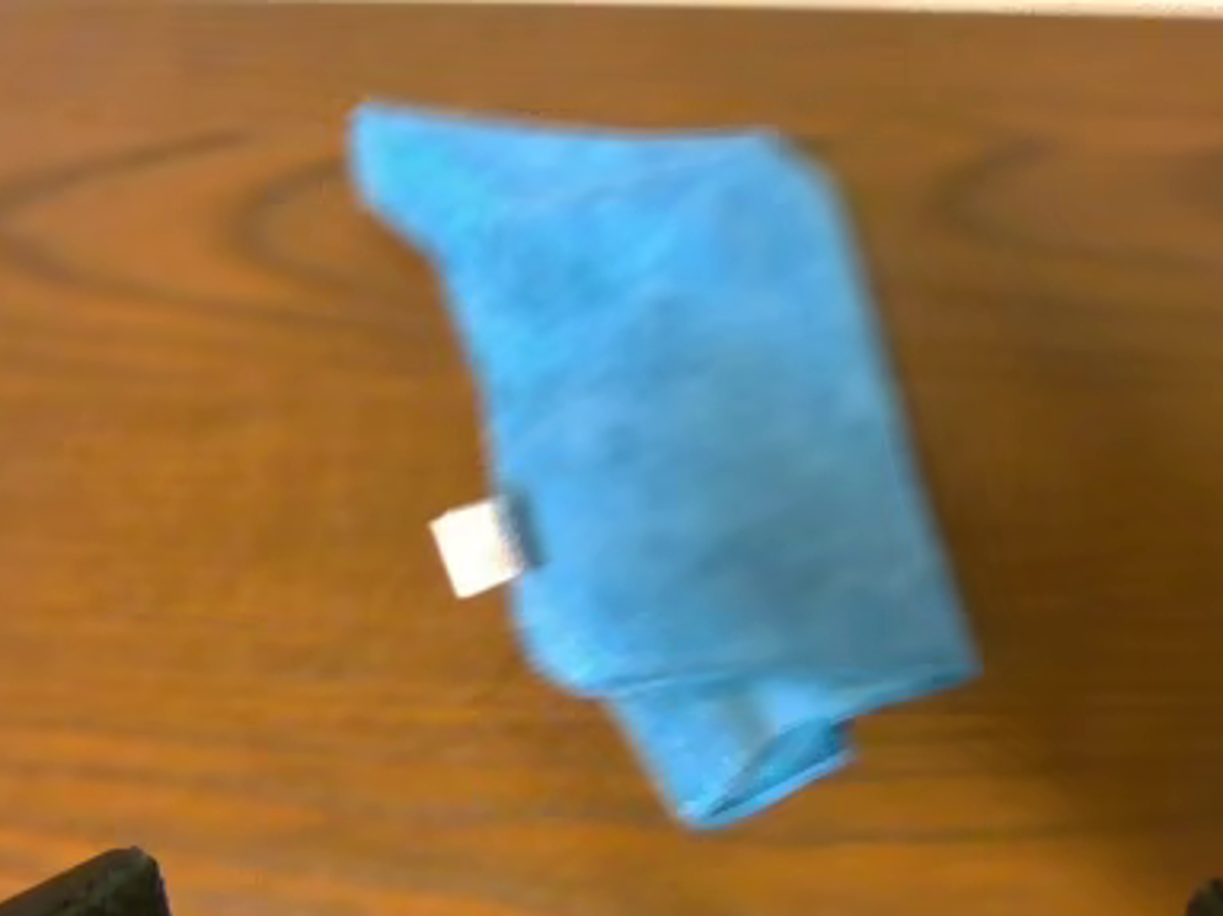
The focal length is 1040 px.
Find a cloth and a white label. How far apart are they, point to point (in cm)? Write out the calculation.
Cloth: at (736, 604), depth ≈ 30.0 cm
White label: at (474, 531), depth ≈ 31.1 cm
Gap across the image ≈ 8.1 cm
Depth gap = 31.1 - 30.0 = 1.1 cm
Straight-line distance = √(gap across the image² + depth gap²) = √(8.1² + 1.1²) = 8.2 cm
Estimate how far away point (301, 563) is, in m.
0.31
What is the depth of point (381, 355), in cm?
33.3
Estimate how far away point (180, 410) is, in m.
0.33
